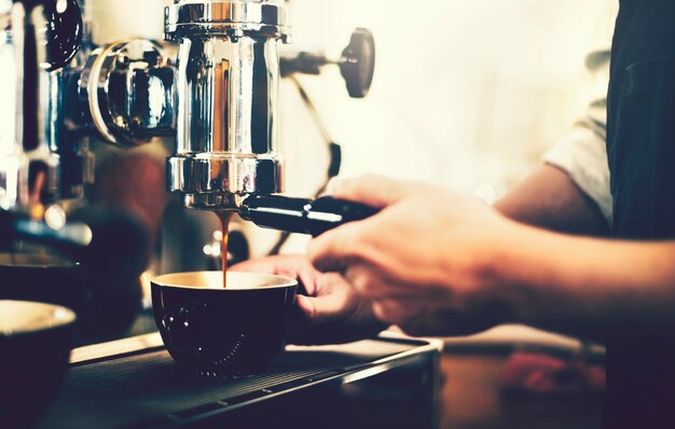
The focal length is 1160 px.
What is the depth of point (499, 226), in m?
0.657
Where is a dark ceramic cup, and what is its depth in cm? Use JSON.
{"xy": [223, 319], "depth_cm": 69.5}
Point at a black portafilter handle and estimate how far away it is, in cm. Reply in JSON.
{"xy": [302, 212], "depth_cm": 69.1}
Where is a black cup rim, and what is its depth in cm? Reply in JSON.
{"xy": [218, 278], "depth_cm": 78.4}
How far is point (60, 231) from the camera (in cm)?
84.2
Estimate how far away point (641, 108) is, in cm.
79.7
